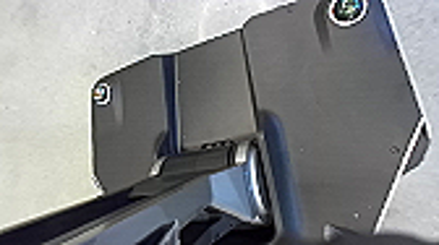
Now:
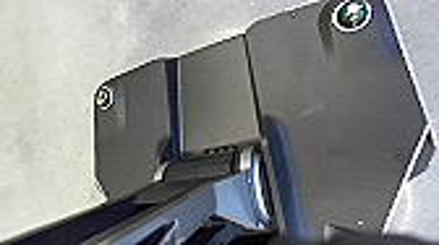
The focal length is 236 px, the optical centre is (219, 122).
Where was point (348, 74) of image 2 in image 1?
[344, 68]
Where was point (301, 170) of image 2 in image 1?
[298, 164]
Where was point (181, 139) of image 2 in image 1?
[178, 134]
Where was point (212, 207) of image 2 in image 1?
[208, 199]
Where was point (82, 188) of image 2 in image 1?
[79, 184]
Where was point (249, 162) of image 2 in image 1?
[245, 156]
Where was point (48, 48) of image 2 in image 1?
[45, 44]
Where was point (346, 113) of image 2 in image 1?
[342, 107]
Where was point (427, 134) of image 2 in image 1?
[422, 126]
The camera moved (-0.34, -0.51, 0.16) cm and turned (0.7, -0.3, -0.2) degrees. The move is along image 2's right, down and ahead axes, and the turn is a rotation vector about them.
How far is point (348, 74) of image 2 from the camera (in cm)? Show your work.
Match in image 1: (344, 68)
Lens distortion: small
Without the rotation = (344, 68) rotated by (-0.7, 0.3, 0.2) degrees = (345, 71)
Disparity in x = 345 - 348 = -3 px, too small to triangulate
Estimated depth: about 37.7 cm
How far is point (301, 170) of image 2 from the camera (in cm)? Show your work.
Match in image 1: (298, 164)
Lens distortion: small
Without the rotation = (298, 164) rotated by (-0.7, 0.3, 0.2) degrees = (299, 167)
Disparity in y = 167 - 170 = -3 px, too small to triangulate
Estimated depth: about 37.4 cm
